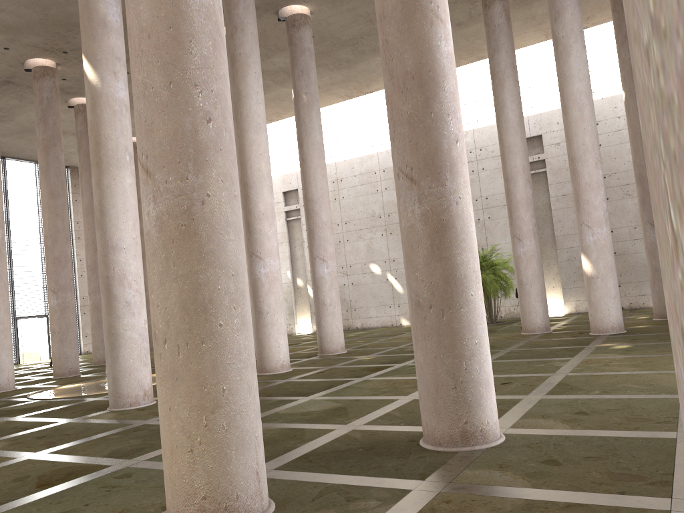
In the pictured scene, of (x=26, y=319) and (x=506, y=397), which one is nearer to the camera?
(x=506, y=397)

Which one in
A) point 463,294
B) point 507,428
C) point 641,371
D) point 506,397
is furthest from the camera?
point 641,371

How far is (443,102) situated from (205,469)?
13.7ft

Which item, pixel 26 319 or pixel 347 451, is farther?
pixel 26 319

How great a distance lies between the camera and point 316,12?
60.4ft

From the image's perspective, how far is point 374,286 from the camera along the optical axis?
28.0m

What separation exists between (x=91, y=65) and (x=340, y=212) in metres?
18.3

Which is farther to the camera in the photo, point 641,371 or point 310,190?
point 310,190

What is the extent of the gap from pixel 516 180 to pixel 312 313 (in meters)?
14.9

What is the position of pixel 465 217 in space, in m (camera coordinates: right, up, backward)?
(1.28, 0.40, -6.12)

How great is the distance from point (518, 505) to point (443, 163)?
129 inches

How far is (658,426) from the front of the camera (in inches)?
236

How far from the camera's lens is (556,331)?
1708 cm

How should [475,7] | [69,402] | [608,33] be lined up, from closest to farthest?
[69,402]
[475,7]
[608,33]

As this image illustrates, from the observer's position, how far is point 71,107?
2381cm

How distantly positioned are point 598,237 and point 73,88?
19.1 m

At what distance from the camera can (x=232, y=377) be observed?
4.53 m

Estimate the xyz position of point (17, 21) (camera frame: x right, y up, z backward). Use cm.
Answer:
(-934, 678, -1707)

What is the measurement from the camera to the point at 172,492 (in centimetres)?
448

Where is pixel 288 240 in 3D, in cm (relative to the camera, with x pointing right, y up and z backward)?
(-275, 81, -3071)

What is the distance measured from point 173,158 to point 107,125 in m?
7.58

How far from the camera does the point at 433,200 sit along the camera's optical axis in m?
6.05

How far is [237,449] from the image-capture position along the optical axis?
449 centimetres
